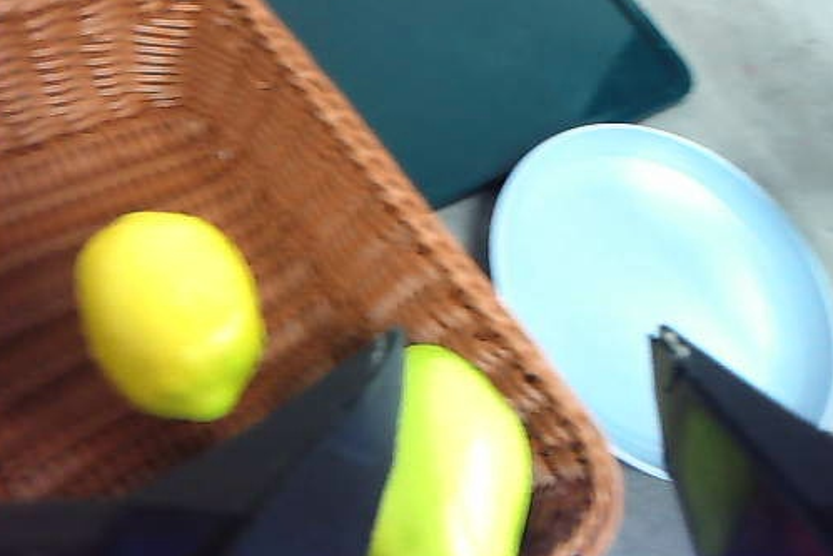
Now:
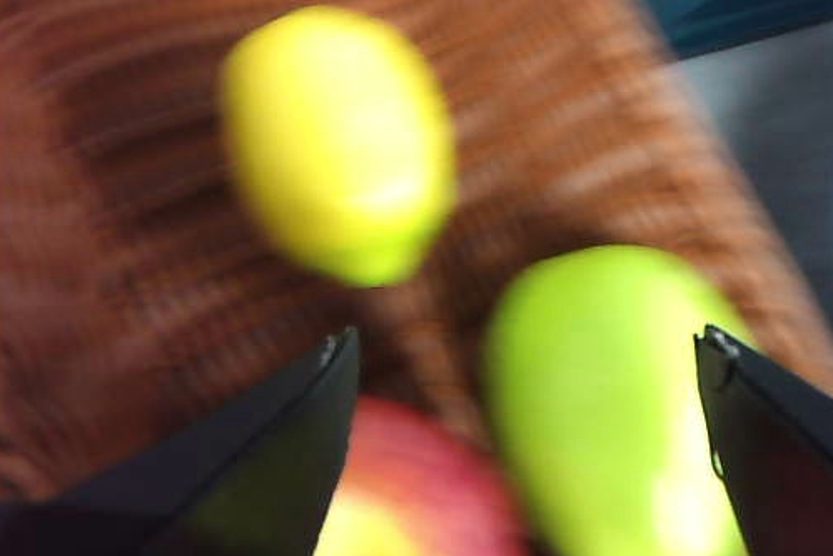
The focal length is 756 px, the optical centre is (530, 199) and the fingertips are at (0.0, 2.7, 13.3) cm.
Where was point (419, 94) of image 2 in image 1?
[232, 262]
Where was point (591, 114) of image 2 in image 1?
[386, 248]
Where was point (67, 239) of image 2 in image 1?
out of view
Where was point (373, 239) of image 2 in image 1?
[206, 378]
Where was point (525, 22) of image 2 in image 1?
[323, 188]
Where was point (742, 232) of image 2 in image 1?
[507, 319]
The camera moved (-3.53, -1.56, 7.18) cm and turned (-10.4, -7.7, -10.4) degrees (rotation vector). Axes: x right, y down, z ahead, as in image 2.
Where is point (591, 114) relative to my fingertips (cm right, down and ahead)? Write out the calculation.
Same point in image 1: (386, 248)
Lens distortion: small
Without the rotation = (386, 248) rotated by (10.4, 7.7, 10.4) degrees = (494, 94)
Parallax in x = 494 - 591 = -97 px
Pixels from centre = 494 - 530 = -36 px
Depth = (focal length * move right - pixels from centre * move ahead) / parallax = (756 * (-3.53) - (-36) * 7.18) / (-97) = (-2668.68 - (-258.48)) / (-97) = -2410.2 / (-97) = 24.8 cm
Right of the camera = (x - centre x) * depth / focal length = (591 - 530) * 24.8 / 756 = 2.0 cm
Down from the camera = (y - centre y) * depth / focal length = (114 - 199) * 24.8 / 756 = -2.8 cm
From the fingertips = (right, down, depth) - fingertips = (2.0, -2.8, 24.8) - (0.0, 2.7, 13.3) = (2.0, -5.5, 11.5) cm
If I closed now, would that point be between the fingertips? no
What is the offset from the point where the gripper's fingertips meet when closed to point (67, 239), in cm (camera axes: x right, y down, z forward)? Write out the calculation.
Same point in image 1: out of view, so can't triangulate
Depth ~ 19.6 cm
Right of the camera = (x - centre x) * depth / focal length = (67 - 530) * 19.6 / 756 = -12.0 cm
Down from the camera = (y - centre y) * depth / focal length = (239 - 199) * 19.6 / 756 = 1.0 cm
From the fingertips = (right, down, depth) - fingertips = (-12.0, 1.0, 19.6) - (0.0, 2.7, 13.3) = (-12.0, -1.7, 6.3) cm
If I closed now, would that point be between the fingertips? no
